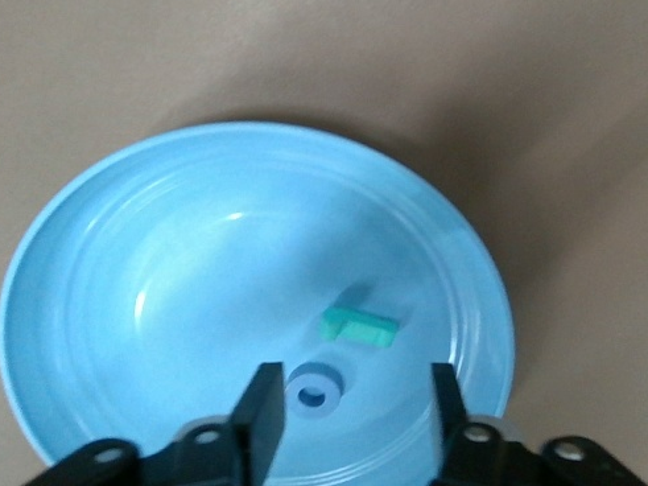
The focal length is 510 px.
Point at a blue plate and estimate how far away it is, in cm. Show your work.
Location: (120, 217)
Opposite edges: (11, 262), (513, 363)
Size in pixels = √((513 - 11)² + (363 - 262)²) = 512 px
Actual size ≈ 18.7 cm
Depth = focal length · actual size / size in pixels = 510 · 18.7 / 512 = 18.6 cm
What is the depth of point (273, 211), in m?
0.199
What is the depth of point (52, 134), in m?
0.191
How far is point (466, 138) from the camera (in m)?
0.199
